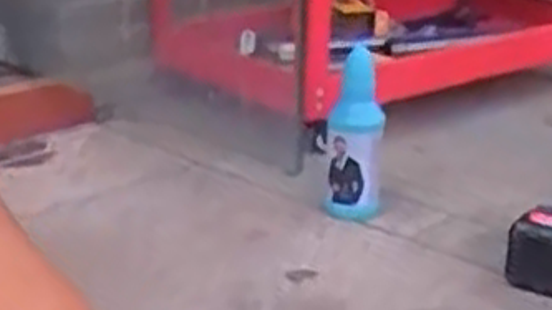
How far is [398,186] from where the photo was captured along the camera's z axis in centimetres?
145.6

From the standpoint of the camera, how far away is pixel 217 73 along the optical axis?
5.158 ft

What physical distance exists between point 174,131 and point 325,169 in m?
0.27

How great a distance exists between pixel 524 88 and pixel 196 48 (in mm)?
549

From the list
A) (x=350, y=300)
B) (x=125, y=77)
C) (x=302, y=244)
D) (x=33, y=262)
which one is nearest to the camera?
(x=33, y=262)

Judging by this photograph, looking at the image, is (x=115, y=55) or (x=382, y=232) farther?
(x=115, y=55)

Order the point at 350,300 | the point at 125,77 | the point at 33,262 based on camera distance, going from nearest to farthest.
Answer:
the point at 33,262
the point at 350,300
the point at 125,77

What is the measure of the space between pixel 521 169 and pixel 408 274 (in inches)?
12.49

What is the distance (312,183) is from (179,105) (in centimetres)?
27.7

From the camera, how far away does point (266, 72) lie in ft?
4.90

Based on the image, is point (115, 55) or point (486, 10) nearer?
point (115, 55)

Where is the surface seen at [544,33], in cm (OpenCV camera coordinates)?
(39.4, -17.8, 168.1)

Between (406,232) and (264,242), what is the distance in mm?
164

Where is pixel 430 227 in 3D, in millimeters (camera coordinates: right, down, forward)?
(178, 84, 1332)

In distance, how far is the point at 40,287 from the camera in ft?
1.14

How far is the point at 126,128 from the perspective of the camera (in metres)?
1.61

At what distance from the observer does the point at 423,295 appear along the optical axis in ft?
3.95

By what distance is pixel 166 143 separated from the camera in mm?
1555

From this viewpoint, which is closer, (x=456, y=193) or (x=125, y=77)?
(x=456, y=193)

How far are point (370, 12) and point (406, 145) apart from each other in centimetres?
29.2

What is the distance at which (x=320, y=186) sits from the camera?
137.6 cm

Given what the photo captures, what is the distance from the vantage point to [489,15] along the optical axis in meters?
1.87

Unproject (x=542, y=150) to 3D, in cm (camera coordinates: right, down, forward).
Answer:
(37.3, -0.7, 160.2)
